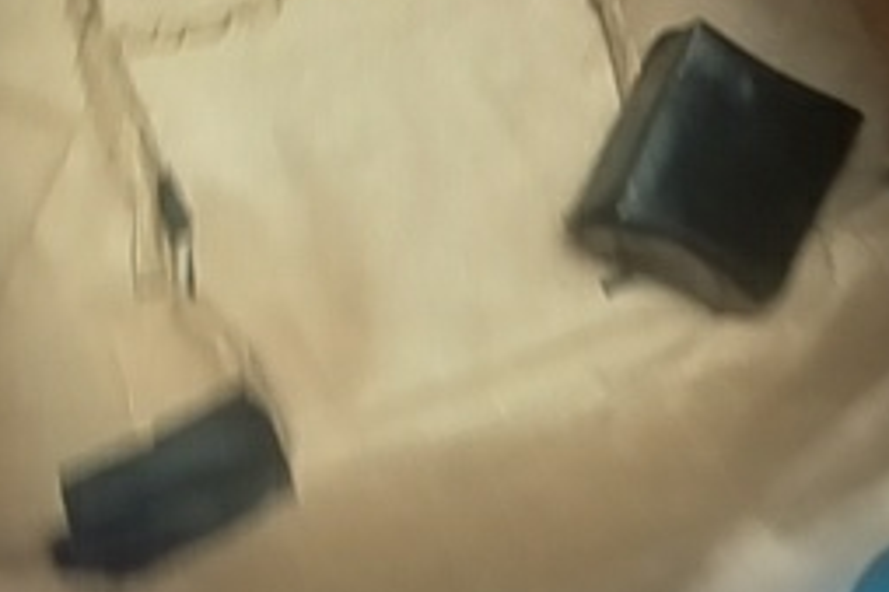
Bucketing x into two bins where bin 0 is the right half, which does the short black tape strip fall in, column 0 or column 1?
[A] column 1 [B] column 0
A
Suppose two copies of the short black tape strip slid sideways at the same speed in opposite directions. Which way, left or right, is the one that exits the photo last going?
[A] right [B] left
A
